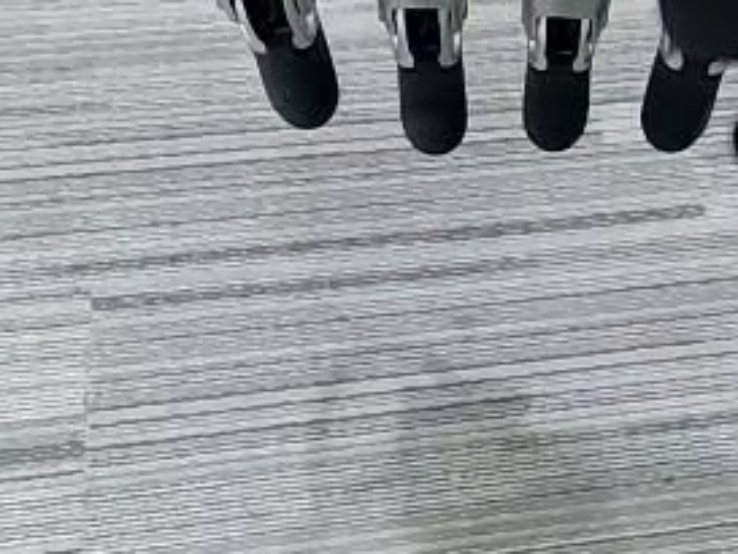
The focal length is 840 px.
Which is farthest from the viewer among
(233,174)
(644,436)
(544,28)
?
(233,174)

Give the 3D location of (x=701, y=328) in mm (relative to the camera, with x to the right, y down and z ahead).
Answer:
(231, 36, 561)

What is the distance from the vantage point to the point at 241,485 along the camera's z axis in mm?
548

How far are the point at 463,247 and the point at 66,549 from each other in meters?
0.319

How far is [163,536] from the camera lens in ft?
1.779

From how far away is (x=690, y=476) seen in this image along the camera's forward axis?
525mm

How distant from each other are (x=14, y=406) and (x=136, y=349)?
0.082 meters

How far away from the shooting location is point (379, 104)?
25.29 inches

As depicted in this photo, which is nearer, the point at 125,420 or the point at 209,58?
the point at 125,420

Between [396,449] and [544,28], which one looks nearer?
[544,28]

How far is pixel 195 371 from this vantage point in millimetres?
578

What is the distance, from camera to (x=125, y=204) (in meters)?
0.625

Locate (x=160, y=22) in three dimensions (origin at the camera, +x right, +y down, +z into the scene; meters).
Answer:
(-0.155, -0.193, 0.680)

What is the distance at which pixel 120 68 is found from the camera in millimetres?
666

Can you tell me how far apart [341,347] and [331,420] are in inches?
1.97

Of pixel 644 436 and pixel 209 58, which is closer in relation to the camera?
pixel 644 436

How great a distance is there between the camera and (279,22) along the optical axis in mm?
156

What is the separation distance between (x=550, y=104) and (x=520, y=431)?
38.3 cm

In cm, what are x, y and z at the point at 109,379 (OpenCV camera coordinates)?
(-16.7, 6.8, 58.0)

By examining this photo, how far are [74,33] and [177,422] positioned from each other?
0.314 m

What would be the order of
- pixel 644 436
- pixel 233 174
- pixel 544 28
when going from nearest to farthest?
1. pixel 544 28
2. pixel 644 436
3. pixel 233 174

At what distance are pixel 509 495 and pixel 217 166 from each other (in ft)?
1.024

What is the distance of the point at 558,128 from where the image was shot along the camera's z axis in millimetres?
201
